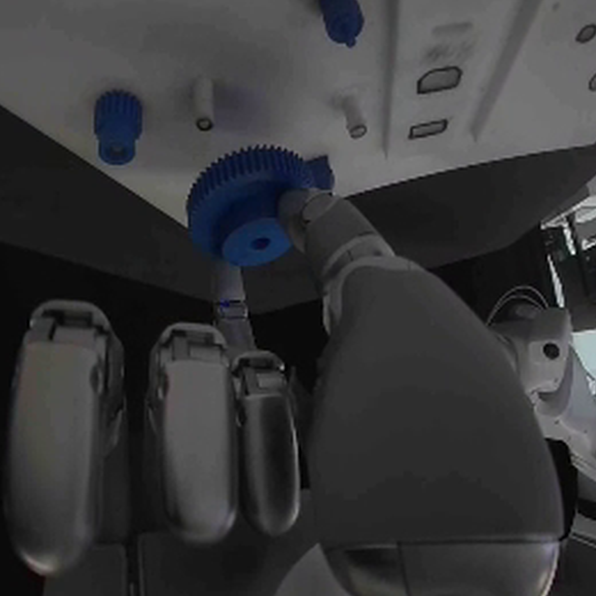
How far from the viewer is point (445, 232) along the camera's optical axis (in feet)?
1.318

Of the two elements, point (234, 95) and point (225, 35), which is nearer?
point (225, 35)

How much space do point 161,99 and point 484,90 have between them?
0.175m

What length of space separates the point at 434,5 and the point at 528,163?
0.741 ft

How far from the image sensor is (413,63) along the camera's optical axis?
12.1 centimetres

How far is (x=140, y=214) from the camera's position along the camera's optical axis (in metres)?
0.204

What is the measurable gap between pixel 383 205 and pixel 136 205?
217mm

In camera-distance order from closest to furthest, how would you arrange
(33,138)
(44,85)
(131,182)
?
(44,85)
(33,138)
(131,182)

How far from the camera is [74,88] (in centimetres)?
9.7

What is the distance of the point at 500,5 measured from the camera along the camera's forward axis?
0.298 ft

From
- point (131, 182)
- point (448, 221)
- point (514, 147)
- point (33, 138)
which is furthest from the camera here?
point (448, 221)

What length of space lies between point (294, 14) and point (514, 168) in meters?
0.259

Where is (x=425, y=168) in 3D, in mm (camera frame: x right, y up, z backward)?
(102, 84, -229)

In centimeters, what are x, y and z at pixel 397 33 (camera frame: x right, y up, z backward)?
(4.1, 8.7, -10.6)

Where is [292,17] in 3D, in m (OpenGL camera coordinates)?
(-0.002, 0.087, -0.101)

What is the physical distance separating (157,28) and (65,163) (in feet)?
0.293

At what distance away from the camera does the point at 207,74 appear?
0.117m

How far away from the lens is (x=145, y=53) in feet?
0.320

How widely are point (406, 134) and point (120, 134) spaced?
154mm

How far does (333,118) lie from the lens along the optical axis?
0.529ft

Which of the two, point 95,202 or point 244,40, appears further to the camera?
point 95,202

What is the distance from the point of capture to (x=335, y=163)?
0.672 ft

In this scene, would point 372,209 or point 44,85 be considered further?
point 372,209
